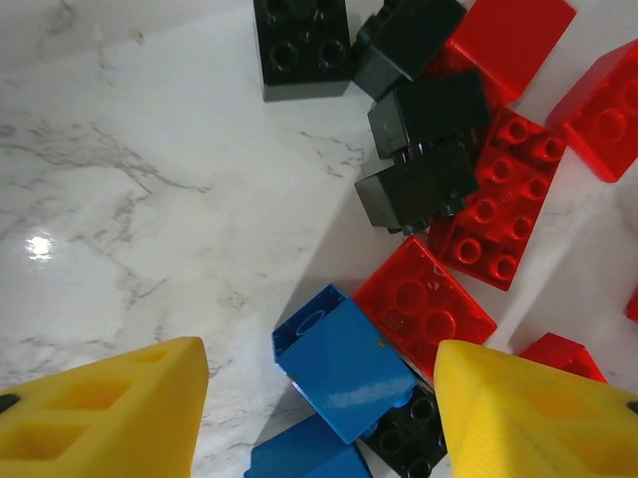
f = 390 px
How far does the blue brick at <344, 363> sit from the gripper fingertips? 1.3 inches
